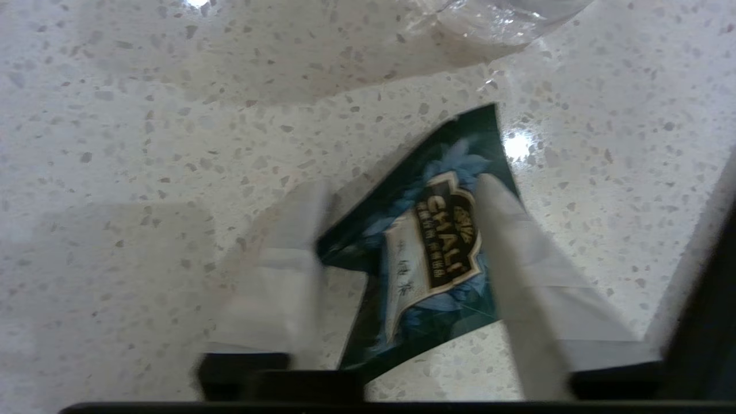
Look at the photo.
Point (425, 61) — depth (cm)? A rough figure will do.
About 13cm from the camera.
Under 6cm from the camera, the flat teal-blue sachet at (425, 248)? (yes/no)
no
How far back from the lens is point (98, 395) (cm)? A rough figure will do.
It's about 13cm away.
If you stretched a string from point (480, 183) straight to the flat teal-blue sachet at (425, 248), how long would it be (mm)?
About 29mm, straight-line.
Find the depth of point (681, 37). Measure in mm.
142mm or so.
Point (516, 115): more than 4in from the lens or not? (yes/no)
yes
